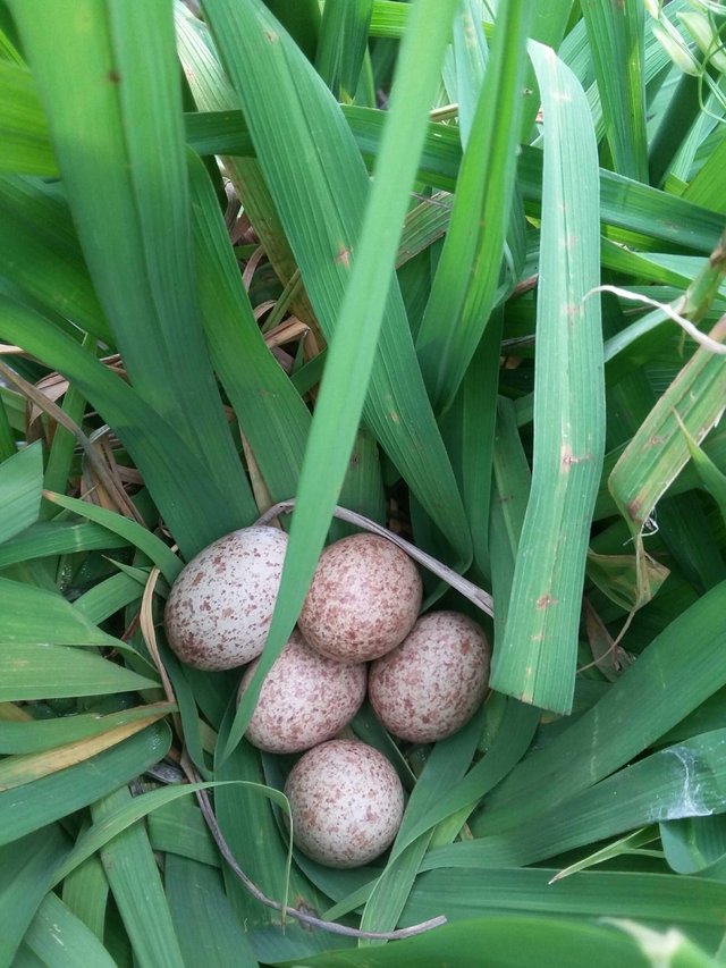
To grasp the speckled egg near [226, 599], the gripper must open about 2.1 centimetres.
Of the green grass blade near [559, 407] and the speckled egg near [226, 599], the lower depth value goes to the green grass blade.
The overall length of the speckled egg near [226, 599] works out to 3.2 centimetres.
